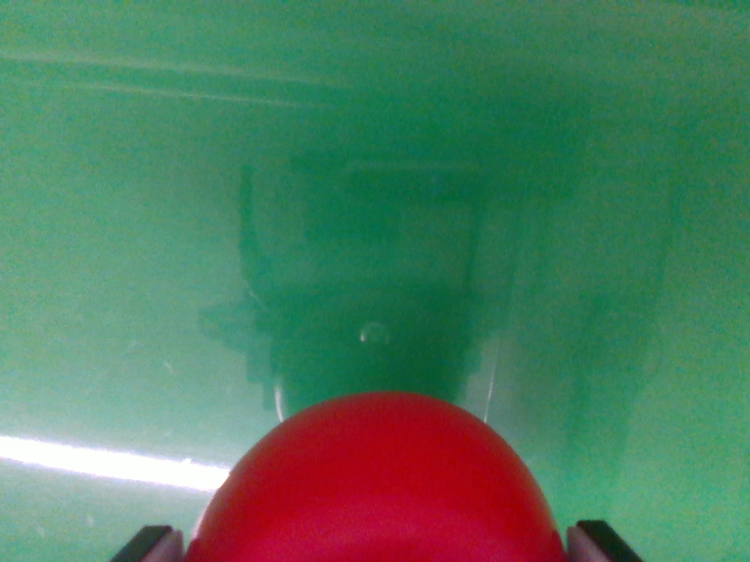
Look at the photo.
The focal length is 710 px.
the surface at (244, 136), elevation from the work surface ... 0.00 m.
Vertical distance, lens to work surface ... 0.20 m.
